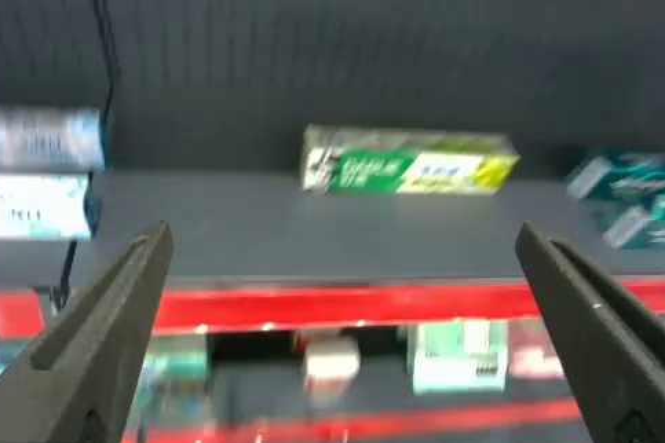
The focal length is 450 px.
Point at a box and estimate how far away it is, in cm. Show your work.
Location: (358, 160)
Edge pixels: (302, 158), (515, 162)
Size in pixels = √((515 − 302)² + (162 − 158)²) = 213 px
Physical size ≈ 22.4 cm
Distance = focal length × physical size ÷ size in pixels = 450 × 22.4 ÷ 213 = 47.3 cm
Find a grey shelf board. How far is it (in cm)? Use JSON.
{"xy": [260, 233], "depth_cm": 41.4}
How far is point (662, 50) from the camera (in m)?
0.60
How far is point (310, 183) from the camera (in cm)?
44.7
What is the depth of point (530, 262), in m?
0.12
